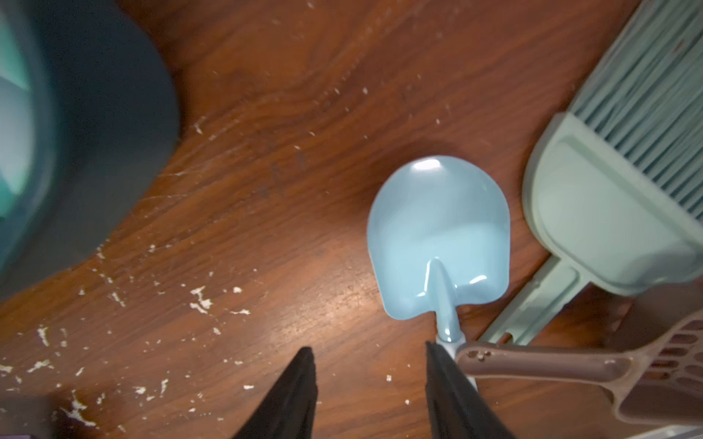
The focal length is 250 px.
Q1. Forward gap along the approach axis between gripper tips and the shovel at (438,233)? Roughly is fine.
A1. 6 cm.

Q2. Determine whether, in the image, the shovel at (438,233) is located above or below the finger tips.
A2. Above.

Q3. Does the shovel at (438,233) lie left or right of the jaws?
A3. Right.

